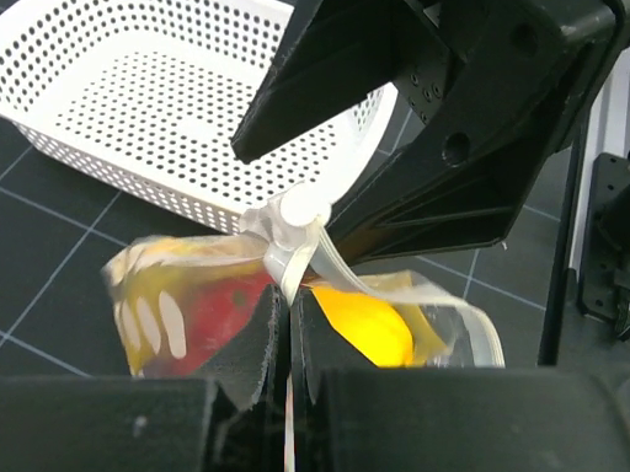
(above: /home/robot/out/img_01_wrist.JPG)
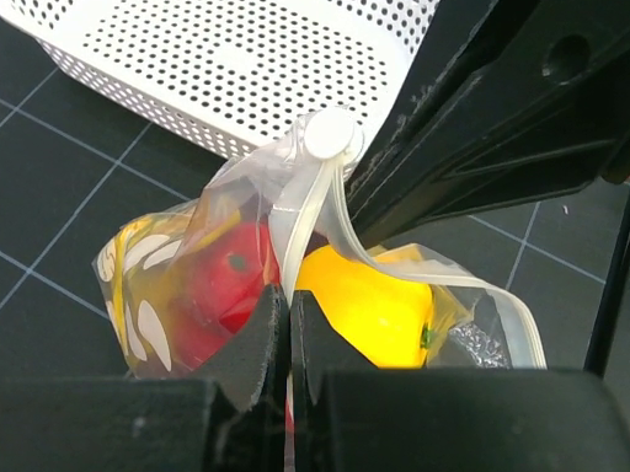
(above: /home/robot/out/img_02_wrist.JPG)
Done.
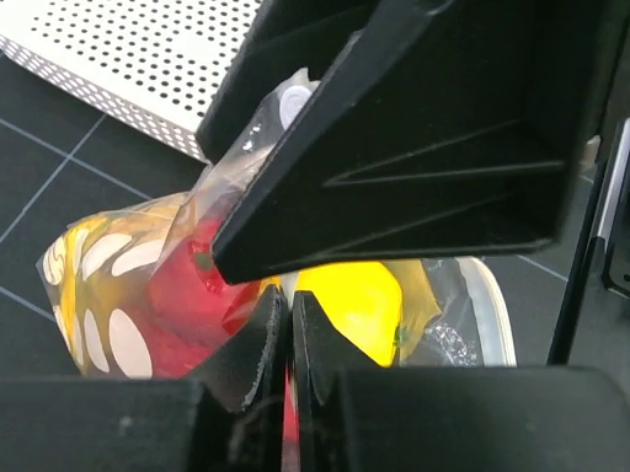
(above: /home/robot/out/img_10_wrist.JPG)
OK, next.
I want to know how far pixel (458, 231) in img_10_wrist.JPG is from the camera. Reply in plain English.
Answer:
Measured from the camera, pixel (458, 231) in img_10_wrist.JPG is 11.4 cm away.
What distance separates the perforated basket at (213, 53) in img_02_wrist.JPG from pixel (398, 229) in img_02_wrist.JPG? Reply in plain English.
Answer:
The estimated distance from pixel (398, 229) in img_02_wrist.JPG to the perforated basket at (213, 53) in img_02_wrist.JPG is 35.7 cm.
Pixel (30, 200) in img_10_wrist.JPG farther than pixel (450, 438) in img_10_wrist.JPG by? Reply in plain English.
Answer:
The camera's distance to pixel (30, 200) in img_10_wrist.JPG is greater than its distance to pixel (450, 438) in img_10_wrist.JPG by 31.7 cm.
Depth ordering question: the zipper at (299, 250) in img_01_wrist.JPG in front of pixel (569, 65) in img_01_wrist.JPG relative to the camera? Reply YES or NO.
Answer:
NO
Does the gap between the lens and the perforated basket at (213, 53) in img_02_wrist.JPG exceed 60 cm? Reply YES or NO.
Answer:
NO
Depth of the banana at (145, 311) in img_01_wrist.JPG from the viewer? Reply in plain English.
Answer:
The camera sees the banana at (145, 311) in img_01_wrist.JPG at a depth of 22.6 cm.
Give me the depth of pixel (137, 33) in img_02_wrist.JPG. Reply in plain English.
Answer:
Pixel (137, 33) in img_02_wrist.JPG is at a depth of 44.4 cm.
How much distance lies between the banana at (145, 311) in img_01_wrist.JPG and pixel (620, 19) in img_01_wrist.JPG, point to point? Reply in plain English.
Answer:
Taking depth into account, the banana at (145, 311) in img_01_wrist.JPG and pixel (620, 19) in img_01_wrist.JPG are 20.6 cm apart.
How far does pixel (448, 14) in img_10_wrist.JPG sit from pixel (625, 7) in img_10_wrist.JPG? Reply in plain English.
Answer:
In the real scene, pixel (625, 7) in img_10_wrist.JPG and pixel (448, 14) in img_10_wrist.JPG are separated by 2.8 cm, point to point.
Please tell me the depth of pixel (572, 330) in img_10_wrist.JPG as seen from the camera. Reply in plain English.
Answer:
The camera is separated from pixel (572, 330) in img_10_wrist.JPG by 37.6 cm.
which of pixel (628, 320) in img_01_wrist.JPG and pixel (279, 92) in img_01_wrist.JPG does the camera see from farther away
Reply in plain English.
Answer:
Of pixel (628, 320) in img_01_wrist.JPG and pixel (279, 92) in img_01_wrist.JPG, the more distant from the viewpoint is pixel (628, 320) in img_01_wrist.JPG.
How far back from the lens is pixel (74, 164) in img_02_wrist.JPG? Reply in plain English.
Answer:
Pixel (74, 164) in img_02_wrist.JPG is at a depth of 38.8 cm.
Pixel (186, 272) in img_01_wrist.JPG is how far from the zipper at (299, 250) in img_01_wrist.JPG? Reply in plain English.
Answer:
A string stretched from the zipper at (299, 250) in img_01_wrist.JPG to pixel (186, 272) in img_01_wrist.JPG would measure 7.4 cm.
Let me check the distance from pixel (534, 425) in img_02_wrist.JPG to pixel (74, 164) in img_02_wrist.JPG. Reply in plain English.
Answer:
Going straight from pixel (534, 425) in img_02_wrist.JPG to pixel (74, 164) in img_02_wrist.JPG covers 42.0 cm.
